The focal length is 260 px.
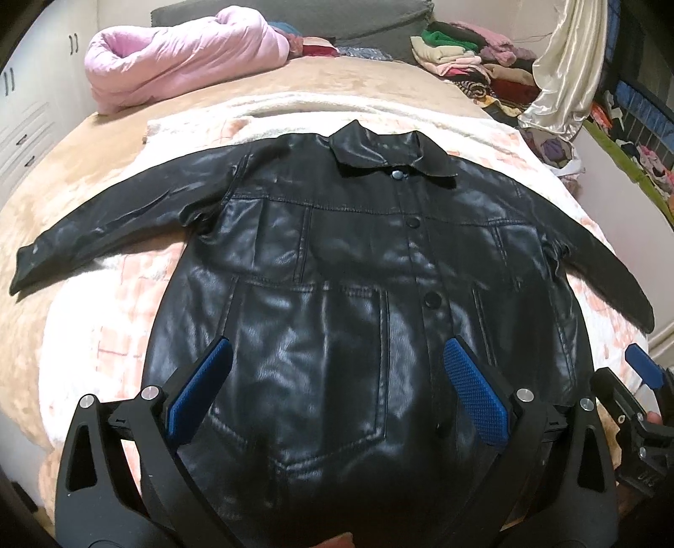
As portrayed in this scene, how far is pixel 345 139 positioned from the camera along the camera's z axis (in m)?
0.363

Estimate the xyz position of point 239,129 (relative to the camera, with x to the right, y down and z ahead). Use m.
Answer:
(-0.182, -0.258, 0.410)

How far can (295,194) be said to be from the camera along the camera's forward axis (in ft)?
0.967

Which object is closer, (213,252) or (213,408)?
(213,408)

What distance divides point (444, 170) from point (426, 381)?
30.3 cm

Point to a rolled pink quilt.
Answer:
(177, 55)

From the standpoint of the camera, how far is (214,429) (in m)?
0.141

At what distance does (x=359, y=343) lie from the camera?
189mm

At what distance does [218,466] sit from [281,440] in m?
0.052

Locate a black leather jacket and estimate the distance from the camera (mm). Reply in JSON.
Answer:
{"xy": [337, 261], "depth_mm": 243}

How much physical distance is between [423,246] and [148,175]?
0.386 m

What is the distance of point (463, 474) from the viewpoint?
0.446 ft

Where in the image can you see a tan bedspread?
(63, 186)

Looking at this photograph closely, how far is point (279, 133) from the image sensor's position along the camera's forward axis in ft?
1.330

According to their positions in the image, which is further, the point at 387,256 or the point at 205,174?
the point at 205,174

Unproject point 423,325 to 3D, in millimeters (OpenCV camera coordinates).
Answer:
(72, 47, 203)

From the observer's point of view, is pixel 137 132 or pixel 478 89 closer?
pixel 137 132

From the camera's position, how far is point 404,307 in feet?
0.690

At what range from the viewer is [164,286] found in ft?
0.676

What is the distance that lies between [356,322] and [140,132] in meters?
0.696
